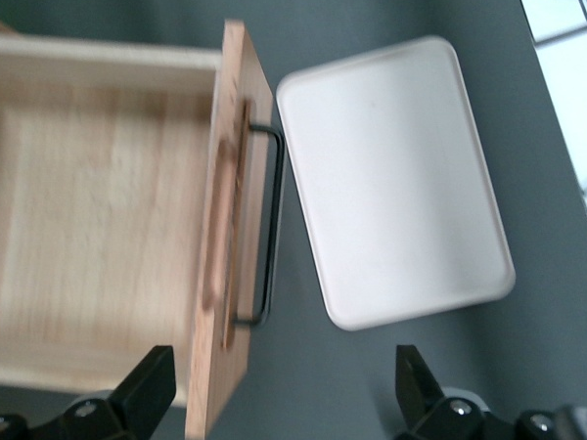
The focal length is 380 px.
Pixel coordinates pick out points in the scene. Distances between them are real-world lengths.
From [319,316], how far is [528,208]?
13.39 inches

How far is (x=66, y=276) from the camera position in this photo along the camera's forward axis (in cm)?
40.2

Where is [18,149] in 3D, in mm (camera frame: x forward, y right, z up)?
(415, -299, 77)

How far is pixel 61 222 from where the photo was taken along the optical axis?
1.333ft

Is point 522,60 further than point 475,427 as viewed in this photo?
Yes

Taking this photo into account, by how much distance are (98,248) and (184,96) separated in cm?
18.3

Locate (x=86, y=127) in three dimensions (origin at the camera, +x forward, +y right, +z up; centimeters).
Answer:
(40.8, -22.1, 9.9)

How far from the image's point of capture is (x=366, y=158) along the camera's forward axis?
0.56m

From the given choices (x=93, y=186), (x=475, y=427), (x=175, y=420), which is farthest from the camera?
(x=175, y=420)

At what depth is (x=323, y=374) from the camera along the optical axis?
1.808 feet

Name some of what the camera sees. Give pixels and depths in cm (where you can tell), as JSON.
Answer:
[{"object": "drawer", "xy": [95, 212], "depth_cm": 40.3}, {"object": "handle", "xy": [272, 223]}]

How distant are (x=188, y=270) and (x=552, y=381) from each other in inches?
20.52

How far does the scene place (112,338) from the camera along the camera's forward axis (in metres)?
0.39

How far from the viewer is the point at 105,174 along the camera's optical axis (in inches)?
15.88

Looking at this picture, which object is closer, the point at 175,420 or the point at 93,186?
the point at 93,186

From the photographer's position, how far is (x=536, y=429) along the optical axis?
0.08 metres

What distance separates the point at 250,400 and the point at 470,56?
23.86 inches

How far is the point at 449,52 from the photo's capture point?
0.55m
